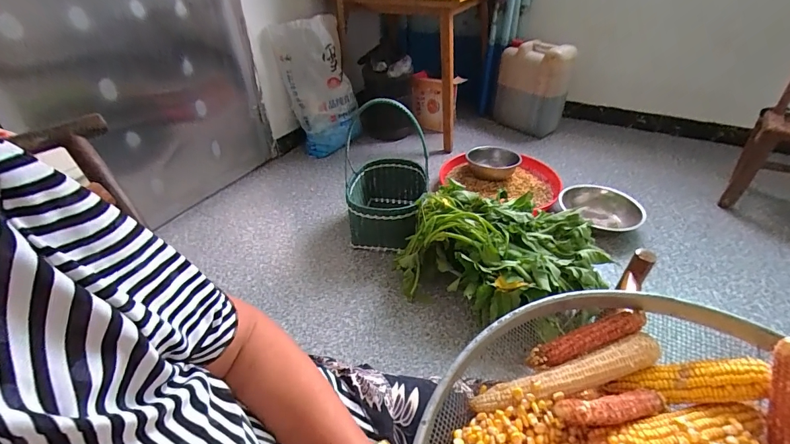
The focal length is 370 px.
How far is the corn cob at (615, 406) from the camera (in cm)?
39.9
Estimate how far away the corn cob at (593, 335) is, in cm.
44.9
